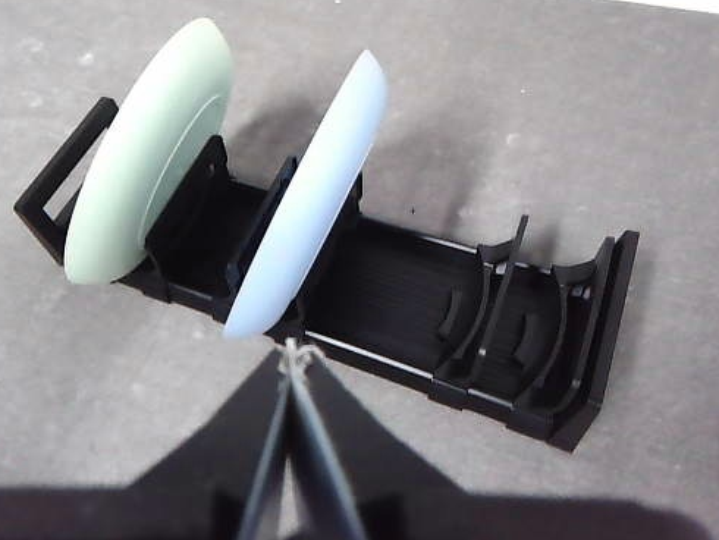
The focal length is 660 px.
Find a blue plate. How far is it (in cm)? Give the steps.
Pixel: (308, 216)
Endpoints: (242, 336), (381, 69)
Size in pixels = sqrt((381 - 242)^2 + (336 - 69)^2) = 301 px
Real size ≈ 15.8 cm
Distance from the camera = focal length * real size / size in pixels = 660 * 15.8 / 301 = 34.6 cm
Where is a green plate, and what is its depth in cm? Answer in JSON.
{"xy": [147, 150], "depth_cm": 37.3}
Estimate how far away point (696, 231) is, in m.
0.474
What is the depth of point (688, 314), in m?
0.442
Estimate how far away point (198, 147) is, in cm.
45.7
